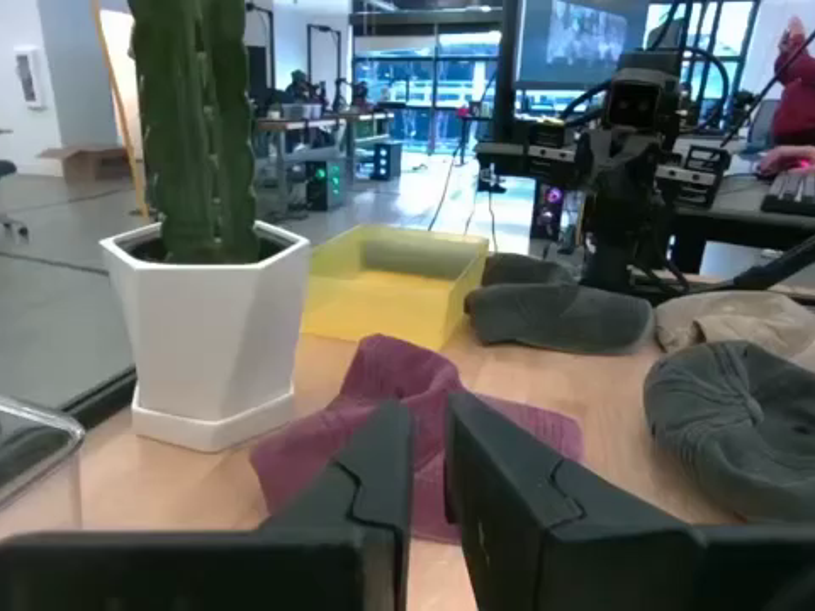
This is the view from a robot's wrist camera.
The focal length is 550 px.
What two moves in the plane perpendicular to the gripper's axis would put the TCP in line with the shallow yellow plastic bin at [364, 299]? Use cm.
Shift 2 centimeters left and 12 centimeters down.
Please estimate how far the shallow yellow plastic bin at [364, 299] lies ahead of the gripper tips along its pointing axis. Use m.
Still 0.42 meters.
